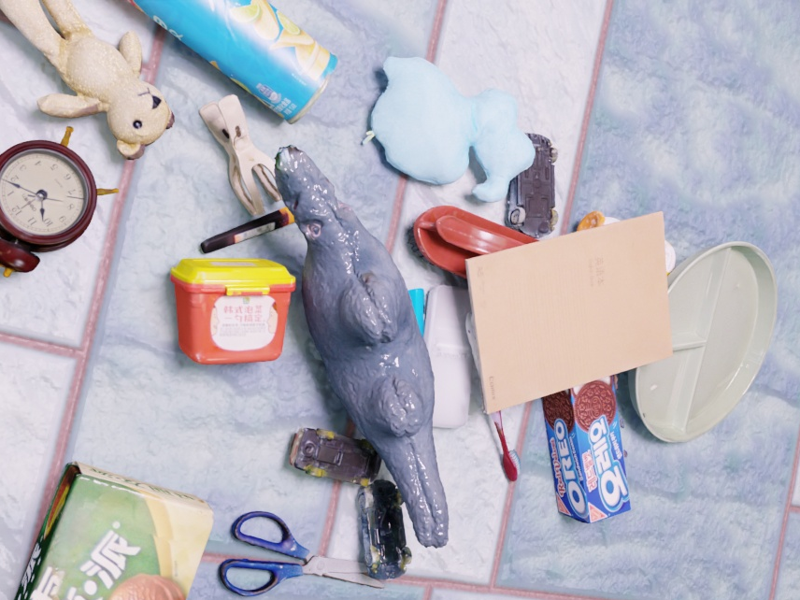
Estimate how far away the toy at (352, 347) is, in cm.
71.9
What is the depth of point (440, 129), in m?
0.77
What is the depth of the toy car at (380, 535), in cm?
79.1
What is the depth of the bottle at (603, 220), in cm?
89.3
